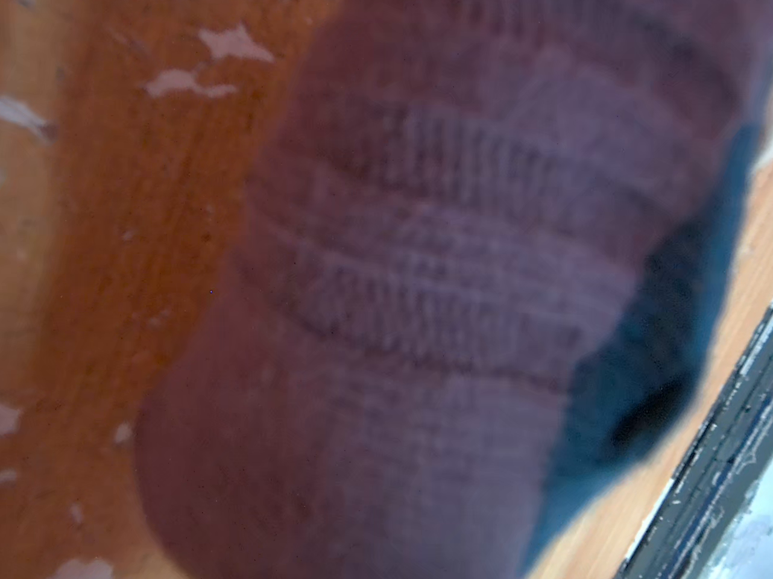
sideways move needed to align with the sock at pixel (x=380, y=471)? 0.003 meters to the left
